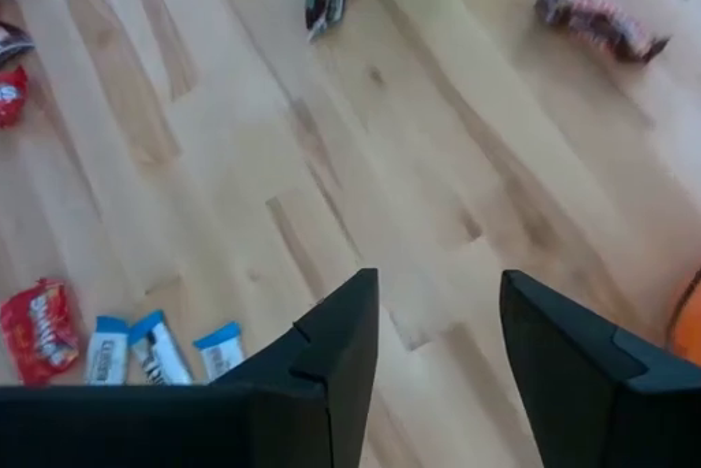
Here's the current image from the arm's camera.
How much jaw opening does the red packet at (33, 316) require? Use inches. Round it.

2 inches

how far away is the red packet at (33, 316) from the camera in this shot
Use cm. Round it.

35 centimetres

